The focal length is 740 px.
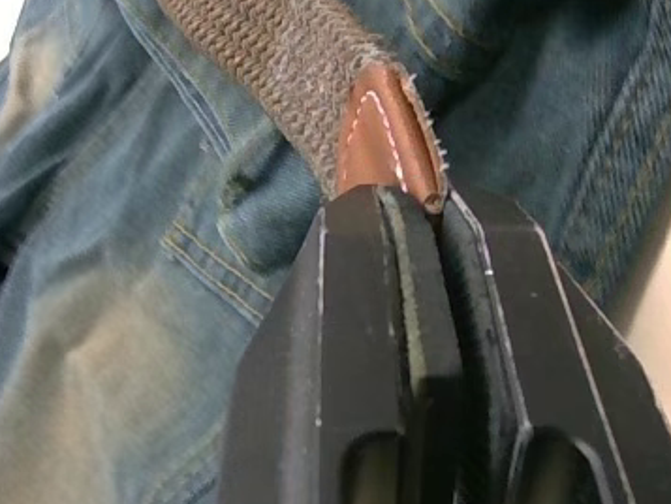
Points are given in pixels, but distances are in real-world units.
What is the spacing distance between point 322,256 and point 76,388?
196mm

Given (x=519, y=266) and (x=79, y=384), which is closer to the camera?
(x=519, y=266)

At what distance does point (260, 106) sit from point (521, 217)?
9.8cm

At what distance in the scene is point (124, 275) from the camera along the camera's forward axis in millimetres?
243

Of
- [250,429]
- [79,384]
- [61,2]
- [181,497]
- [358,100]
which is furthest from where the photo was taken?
[61,2]

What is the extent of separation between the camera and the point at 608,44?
0.423 ft

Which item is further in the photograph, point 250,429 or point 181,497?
point 181,497

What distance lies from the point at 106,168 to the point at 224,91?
0.369ft

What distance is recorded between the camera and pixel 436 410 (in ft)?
0.201

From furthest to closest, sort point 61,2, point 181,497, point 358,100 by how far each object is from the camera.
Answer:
point 61,2 → point 181,497 → point 358,100

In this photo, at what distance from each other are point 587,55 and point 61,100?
0.799 feet

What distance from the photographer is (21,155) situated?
0.309 metres

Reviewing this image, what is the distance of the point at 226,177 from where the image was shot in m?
0.179

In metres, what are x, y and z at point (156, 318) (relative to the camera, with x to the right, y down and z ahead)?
(-0.052, 0.019, 0.221)

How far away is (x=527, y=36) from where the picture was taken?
0.454 ft

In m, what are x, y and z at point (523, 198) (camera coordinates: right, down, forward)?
(0.034, -0.010, 0.133)

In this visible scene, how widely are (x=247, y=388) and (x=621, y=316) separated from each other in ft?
0.267

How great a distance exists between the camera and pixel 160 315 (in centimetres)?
22.0

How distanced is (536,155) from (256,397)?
0.089 metres

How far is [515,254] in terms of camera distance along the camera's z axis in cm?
7.0

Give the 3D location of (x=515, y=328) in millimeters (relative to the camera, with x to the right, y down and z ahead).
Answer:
(15, 6, 63)

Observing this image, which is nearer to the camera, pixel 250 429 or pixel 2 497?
pixel 250 429

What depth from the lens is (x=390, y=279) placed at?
0.068 meters
